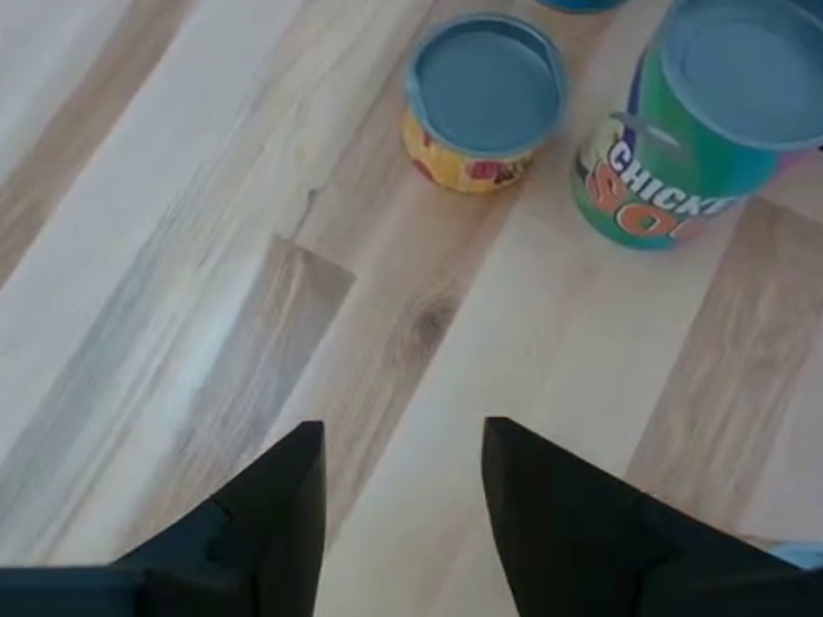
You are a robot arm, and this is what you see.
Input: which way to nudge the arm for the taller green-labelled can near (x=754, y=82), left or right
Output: Right for the taller green-labelled can near (x=754, y=82).
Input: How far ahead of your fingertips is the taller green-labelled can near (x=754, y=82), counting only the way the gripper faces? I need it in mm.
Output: Something like 110 mm.
